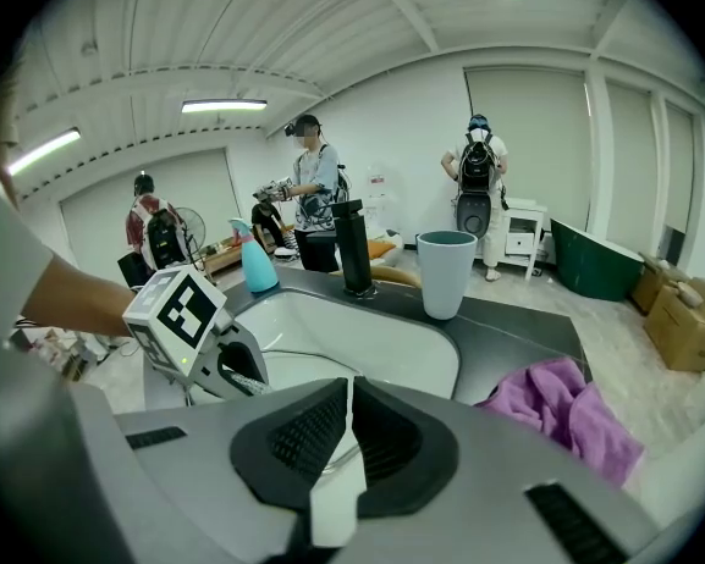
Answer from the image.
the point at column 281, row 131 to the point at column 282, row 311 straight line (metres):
4.737
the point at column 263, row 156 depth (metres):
3.725
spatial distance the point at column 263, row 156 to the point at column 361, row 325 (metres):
5.077
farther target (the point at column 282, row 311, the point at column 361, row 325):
point at column 282, row 311
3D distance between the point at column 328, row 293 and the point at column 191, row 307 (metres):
0.278
